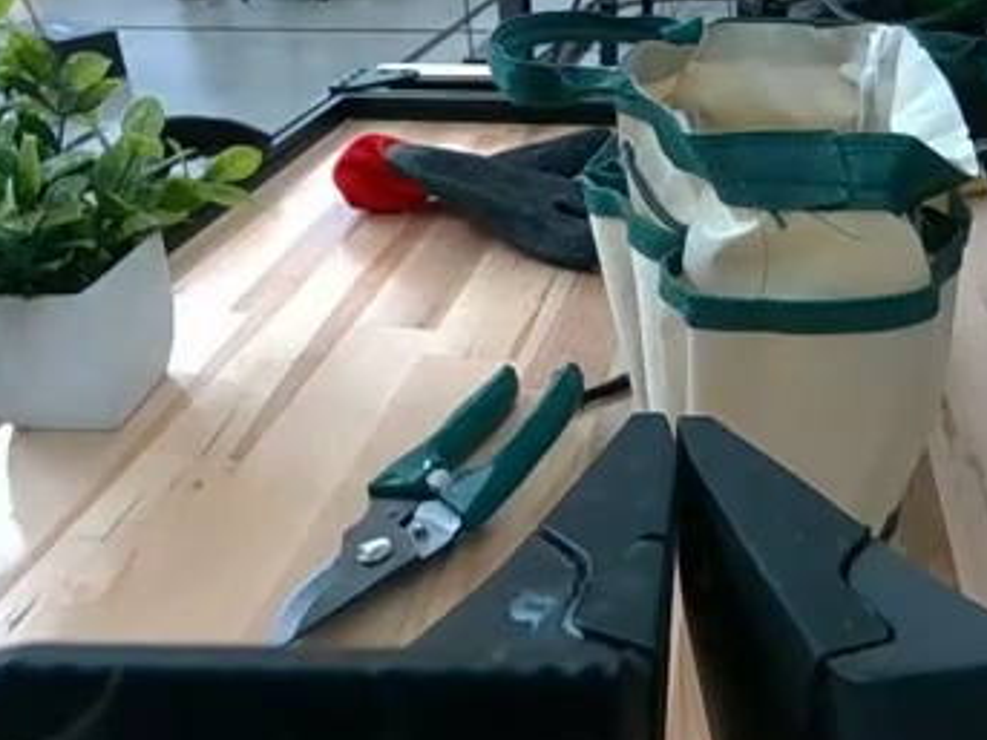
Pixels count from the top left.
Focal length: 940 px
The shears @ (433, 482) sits 0.239 meters from the gripper's fingertips.
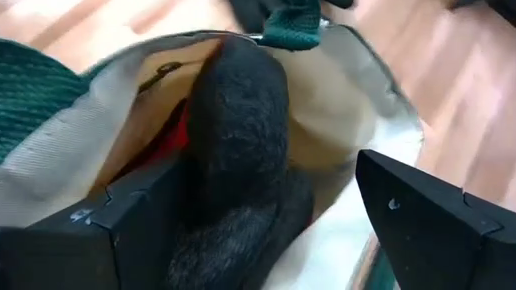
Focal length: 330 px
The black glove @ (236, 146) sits 0.017 meters from the gripper's fingertips.
